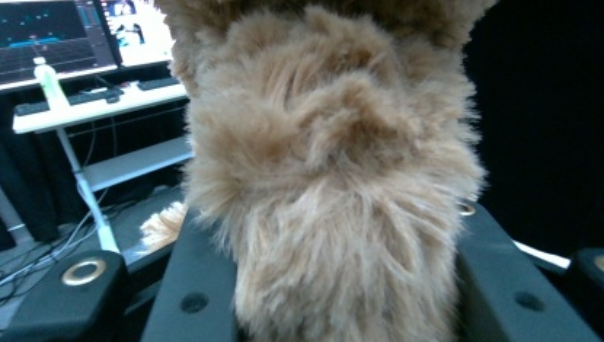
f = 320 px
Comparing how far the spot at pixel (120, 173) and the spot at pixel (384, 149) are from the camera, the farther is the spot at pixel (120, 173).
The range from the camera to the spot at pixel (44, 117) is 1.23 m.
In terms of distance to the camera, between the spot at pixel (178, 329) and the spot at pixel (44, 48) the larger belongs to the spot at pixel (44, 48).
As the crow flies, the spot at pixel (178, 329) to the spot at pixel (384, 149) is 0.05 m.
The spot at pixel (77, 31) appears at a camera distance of 1.50 m.
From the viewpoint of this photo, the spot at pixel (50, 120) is 1.20 m away.
